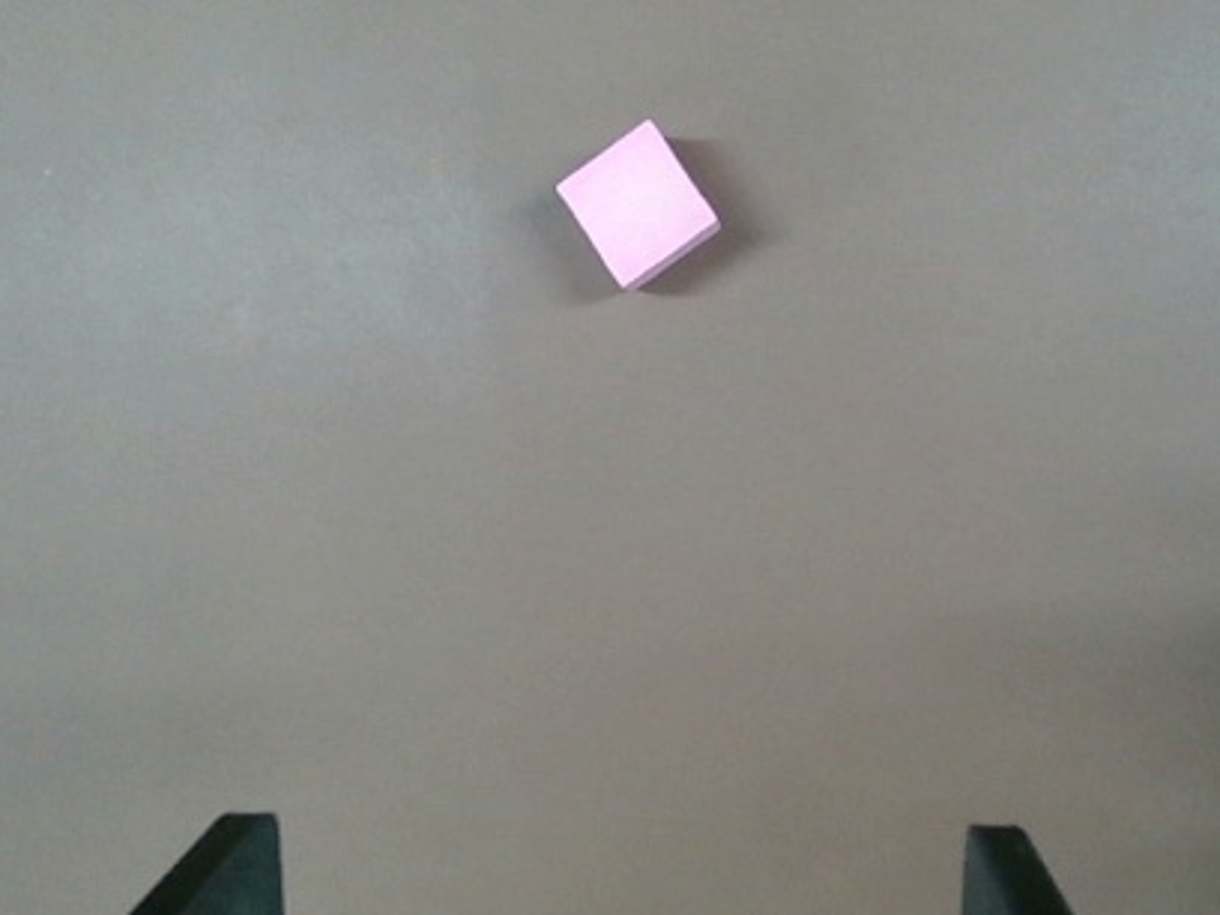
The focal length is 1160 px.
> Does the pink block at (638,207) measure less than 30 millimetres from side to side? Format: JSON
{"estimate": false}
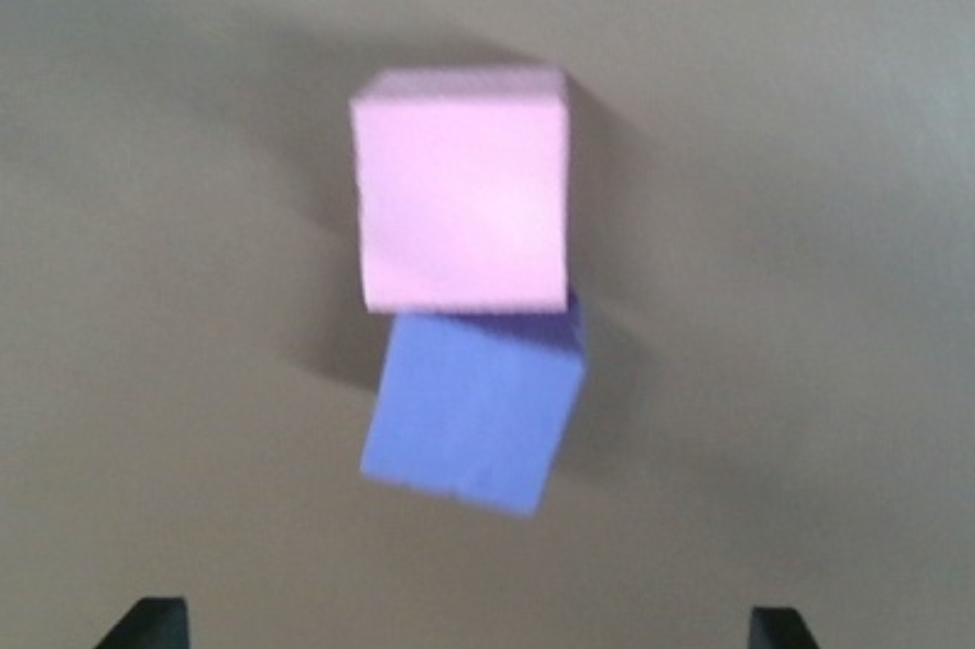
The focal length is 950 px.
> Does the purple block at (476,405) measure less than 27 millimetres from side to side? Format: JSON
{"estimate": false}
